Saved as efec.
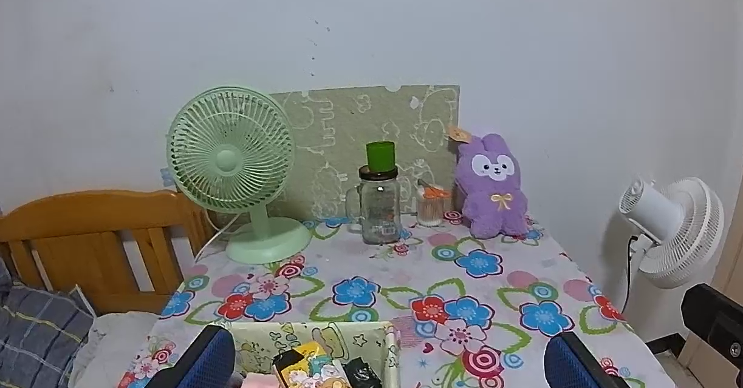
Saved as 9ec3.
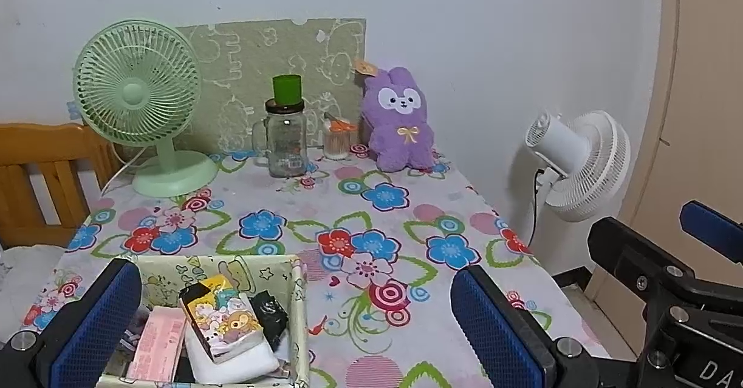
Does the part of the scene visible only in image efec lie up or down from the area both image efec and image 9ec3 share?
up
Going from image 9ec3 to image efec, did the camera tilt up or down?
up
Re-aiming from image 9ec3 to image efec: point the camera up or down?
up
